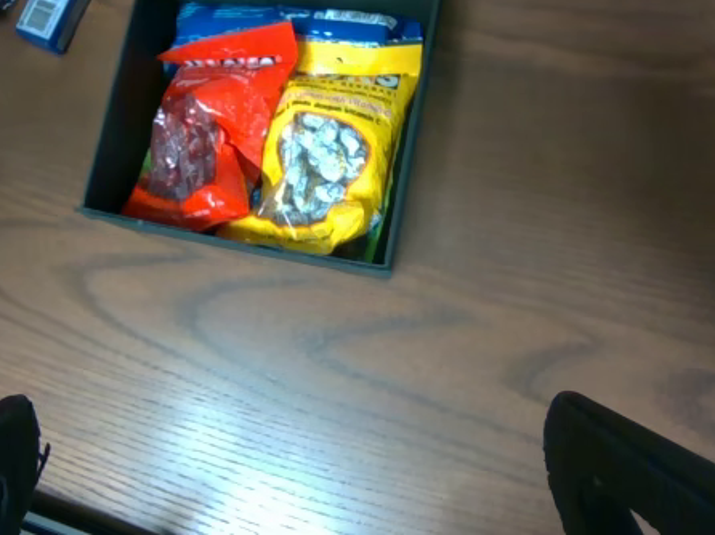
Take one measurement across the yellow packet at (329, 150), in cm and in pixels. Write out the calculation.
Physical size ≈ 14.3 cm
Edges: (287, 247), (374, 47)
Size in pixels = √((374 − 287)² + (247 − 47)²) = 218 px
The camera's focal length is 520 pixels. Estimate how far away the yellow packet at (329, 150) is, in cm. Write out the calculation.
Distance = focal length × physical size ÷ size in pixels = 520 × 14.3 ÷ 218 = 34.1 cm
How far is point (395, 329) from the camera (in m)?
0.36
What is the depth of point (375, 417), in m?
0.36
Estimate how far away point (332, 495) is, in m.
0.35
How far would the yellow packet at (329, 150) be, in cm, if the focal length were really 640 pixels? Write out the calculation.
Distance = focal length × physical size ÷ size in pixels = 640 × 14.3 ÷ 218 = 42.0 cm
